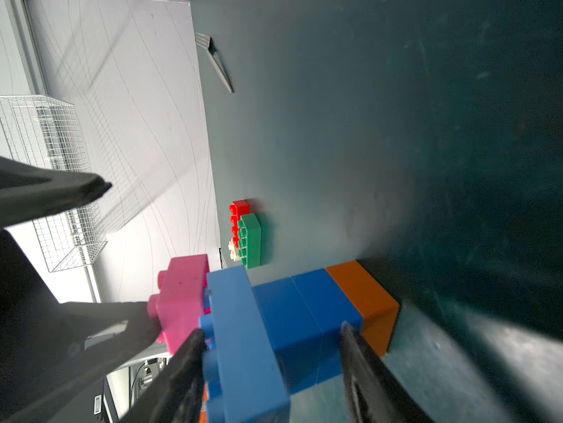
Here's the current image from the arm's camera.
- How much extra depth does the surface at (198,175) have over the surface at (541,115) in cm?
- Close to 78.5 cm.
- Given the surface at (135,86) and the surface at (351,236), return the one closer to the camera.
- Closer: the surface at (351,236)
- What is the direct line distance between the surface at (135,86) and the surface at (351,236) in cm?
- 85.0 cm or so.
- The surface at (80,73) — depth in cm?
- I'd estimate 65.4 cm.
- What's the depth to the surface at (511,272) in cm?
- Approximately 7.0 cm.
- What's the range from the camera to the surface at (492,222) in cm?
- Roughly 7.3 cm from the viewpoint.
- I'd like to know the distance between the surface at (80,73) and the surface at (492,222). Answer in cm.
- That's roughly 95.9 cm.
